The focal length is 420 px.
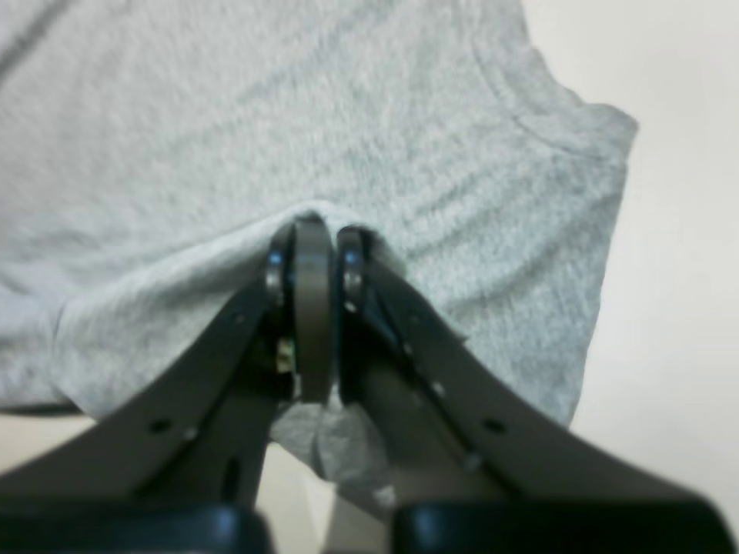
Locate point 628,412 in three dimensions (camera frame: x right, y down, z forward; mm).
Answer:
(95, 50, 159)

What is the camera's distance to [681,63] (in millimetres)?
177

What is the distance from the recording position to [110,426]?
56 millimetres

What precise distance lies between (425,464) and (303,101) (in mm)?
196

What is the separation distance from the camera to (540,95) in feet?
0.61

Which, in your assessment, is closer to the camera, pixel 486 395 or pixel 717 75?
pixel 486 395

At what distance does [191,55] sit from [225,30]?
2.5cm

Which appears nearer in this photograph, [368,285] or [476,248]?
[368,285]

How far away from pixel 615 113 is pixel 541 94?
3.1cm

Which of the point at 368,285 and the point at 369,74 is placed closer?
the point at 368,285

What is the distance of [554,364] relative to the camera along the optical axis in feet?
0.55

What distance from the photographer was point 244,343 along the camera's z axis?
0.08 metres

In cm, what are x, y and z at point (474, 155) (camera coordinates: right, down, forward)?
(4.6, -5.4, 18.9)

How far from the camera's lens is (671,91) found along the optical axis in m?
0.18

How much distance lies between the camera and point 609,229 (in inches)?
6.78

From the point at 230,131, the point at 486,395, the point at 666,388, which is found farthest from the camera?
the point at 230,131

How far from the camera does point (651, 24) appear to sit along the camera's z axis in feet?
0.60

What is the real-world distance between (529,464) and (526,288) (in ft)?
0.43

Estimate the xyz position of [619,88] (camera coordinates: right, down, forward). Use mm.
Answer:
(104, -79, 180)

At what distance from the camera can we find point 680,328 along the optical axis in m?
0.16

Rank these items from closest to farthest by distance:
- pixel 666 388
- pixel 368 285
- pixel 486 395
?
pixel 486 395 < pixel 368 285 < pixel 666 388

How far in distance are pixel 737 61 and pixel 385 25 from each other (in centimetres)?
15.0

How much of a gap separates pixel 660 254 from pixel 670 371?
4.4 centimetres
